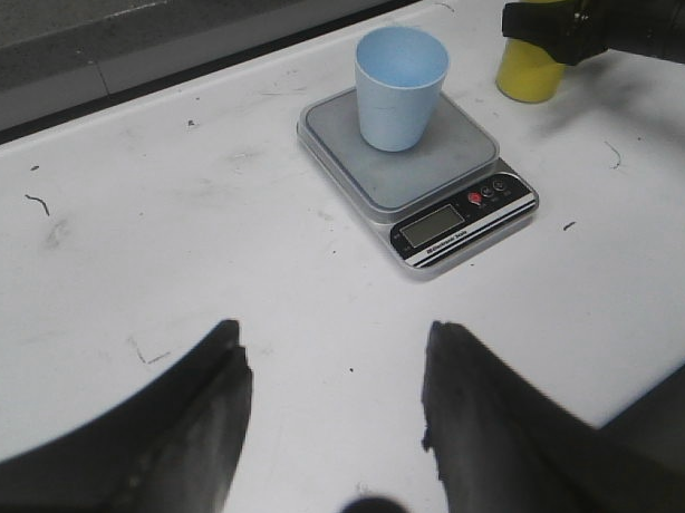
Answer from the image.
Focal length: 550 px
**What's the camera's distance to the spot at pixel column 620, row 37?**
460 mm from the camera.

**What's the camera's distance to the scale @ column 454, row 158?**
480 mm from the camera.

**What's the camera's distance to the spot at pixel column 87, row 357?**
409 mm from the camera.

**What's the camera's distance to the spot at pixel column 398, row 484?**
368 mm from the camera.

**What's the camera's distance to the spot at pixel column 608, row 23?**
460 mm from the camera.

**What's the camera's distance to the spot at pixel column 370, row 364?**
413 mm from the camera.

